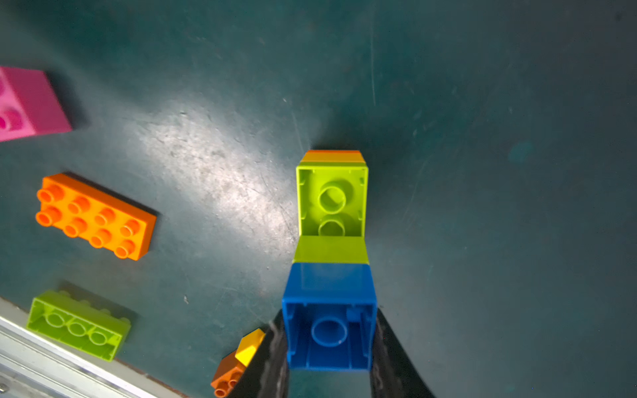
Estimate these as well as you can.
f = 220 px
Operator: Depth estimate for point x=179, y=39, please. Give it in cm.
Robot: 12.5 centimetres
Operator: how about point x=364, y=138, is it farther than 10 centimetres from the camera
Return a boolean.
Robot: True
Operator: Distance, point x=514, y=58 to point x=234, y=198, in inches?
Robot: 7.2 inches
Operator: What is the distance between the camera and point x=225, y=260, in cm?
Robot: 16.9 centimetres
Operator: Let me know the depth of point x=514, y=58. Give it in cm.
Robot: 12.3 centimetres
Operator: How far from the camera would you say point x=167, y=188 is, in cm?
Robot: 15.3 centimetres
